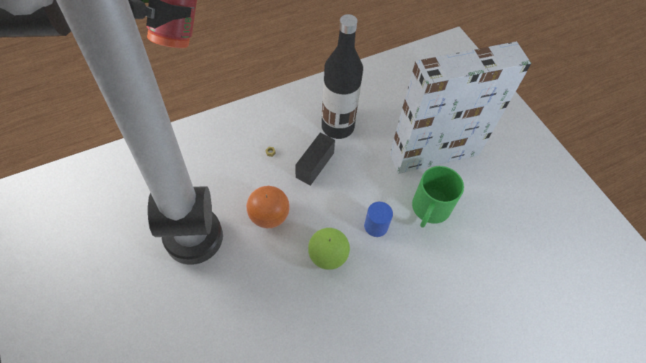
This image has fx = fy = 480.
larger camera distance the spot at pixel (204, 7) or the cylinder near (378, 219):
the spot at pixel (204, 7)
distance between the box near (456, 104) and the mug near (440, 189):
21.0 centimetres
depth at the spot at pixel (424, 83):
80.1 centimetres
closer to camera (the mug near (440, 189) vs the box near (456, 104)):
the box
the block near (315, 158) range from camera:
98.7 centimetres
